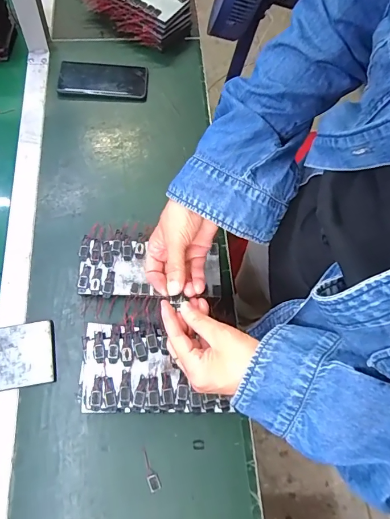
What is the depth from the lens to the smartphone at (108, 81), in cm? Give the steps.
Edges: (58, 78), (148, 84)
Real size across the view ≈ 16.8 cm
Apparent size = sqrt((148 - 58)^2 + (84 - 78)^2) = 90 px
Focal length ≈ 370 px
Depth = focal length * real size / apparent size = 370 * 16.8 / 90 = 69.1 cm
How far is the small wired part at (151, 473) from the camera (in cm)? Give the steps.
Edges: (143, 449), (158, 491)
Real size across the view ≈ 5.4 cm
Apparent size = sqrt((158 - 143)^2 + (491 - 449)^2) = 45 px
Depth = focal length * real size / apparent size = 370 * 5.4 / 45 = 44.4 cm
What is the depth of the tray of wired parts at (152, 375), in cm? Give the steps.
Edges: (79, 402), (229, 402)
Real size across the view ≈ 19.6 cm
Apparent size = 229 - 79 = 150 px
Depth = focal length * real size / apparent size = 370 * 19.6 / 150 = 48.3 cm
